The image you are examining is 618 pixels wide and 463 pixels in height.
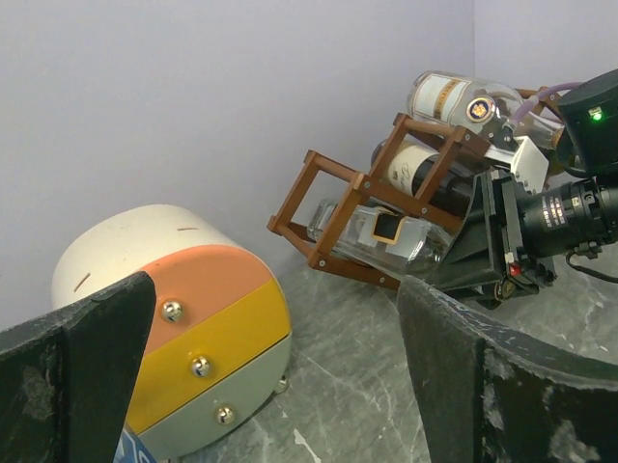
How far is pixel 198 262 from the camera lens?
1.280ft

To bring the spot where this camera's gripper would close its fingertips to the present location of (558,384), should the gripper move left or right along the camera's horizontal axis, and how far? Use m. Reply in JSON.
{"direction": "right", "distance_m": 0.049}

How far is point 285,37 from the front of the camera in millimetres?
610

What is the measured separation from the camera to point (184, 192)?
0.609 m

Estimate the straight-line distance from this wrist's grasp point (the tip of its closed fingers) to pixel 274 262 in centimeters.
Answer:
58.8

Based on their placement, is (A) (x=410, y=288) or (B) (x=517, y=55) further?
(B) (x=517, y=55)

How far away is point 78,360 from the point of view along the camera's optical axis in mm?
93

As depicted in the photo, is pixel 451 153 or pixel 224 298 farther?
pixel 451 153

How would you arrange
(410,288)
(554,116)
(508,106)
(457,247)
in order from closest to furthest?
1. (410,288)
2. (457,247)
3. (508,106)
4. (554,116)

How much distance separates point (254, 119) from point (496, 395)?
59.7 centimetres

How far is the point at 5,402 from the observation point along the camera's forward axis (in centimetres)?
6.8

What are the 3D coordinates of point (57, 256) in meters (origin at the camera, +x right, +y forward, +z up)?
(-0.338, 0.542, -0.033)

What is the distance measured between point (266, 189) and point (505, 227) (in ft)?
1.298

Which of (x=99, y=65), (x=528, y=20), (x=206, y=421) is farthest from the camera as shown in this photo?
(x=528, y=20)

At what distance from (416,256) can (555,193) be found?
146mm

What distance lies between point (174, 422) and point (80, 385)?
0.377 meters

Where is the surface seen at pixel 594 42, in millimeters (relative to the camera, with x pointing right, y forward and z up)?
(435, 650, 288)

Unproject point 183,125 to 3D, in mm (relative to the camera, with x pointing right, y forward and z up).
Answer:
(-176, 577, 148)

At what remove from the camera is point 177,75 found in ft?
1.804

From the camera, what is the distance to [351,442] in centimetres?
45.6

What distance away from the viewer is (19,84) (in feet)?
1.514

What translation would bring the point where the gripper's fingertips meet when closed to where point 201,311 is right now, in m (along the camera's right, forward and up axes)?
(-0.093, 0.256, -0.060)

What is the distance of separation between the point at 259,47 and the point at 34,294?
463mm

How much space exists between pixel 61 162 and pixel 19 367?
1.714 ft

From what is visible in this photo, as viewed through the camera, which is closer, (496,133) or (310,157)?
(496,133)

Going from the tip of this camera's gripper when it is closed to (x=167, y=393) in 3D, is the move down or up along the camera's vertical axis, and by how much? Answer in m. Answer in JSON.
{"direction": "down", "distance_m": 0.142}

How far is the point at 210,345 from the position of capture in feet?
1.380
